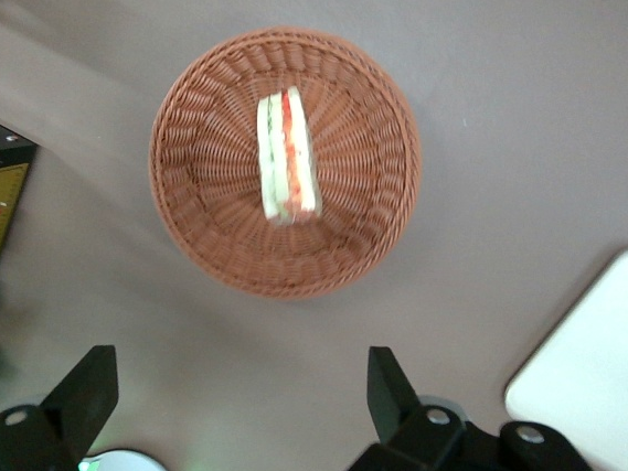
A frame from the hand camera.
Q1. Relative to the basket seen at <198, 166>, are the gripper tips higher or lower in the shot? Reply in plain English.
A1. In the shot, the gripper tips appear lower than the basket seen at <198, 166>.

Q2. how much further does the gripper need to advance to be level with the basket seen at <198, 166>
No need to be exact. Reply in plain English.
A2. The remaining forward travel before the fingers are even with the basket seen at <198, 166> is 36 cm.

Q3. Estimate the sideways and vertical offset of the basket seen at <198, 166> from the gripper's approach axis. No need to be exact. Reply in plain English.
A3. Aligning the claw with the basket seen at <198, 166> in the tool frame takes 8 cm to the left and 5 cm up.

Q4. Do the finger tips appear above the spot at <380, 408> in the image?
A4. Yes.

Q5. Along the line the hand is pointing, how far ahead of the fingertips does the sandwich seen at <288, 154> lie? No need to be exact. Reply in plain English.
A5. The approach-axis offset between the TCP and the sandwich seen at <288, 154> is 26 cm.

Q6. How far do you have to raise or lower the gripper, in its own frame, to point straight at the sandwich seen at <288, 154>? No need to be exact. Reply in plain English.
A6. The up/down offset of the sandwich seen at <288, 154> from the tool axis, in the gripper's own frame, is 7 cm up.

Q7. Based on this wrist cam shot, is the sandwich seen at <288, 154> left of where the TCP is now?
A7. No.

